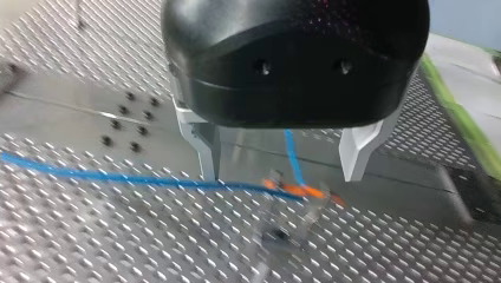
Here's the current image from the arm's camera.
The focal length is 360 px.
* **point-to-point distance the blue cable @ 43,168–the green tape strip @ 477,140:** 65.2 cm
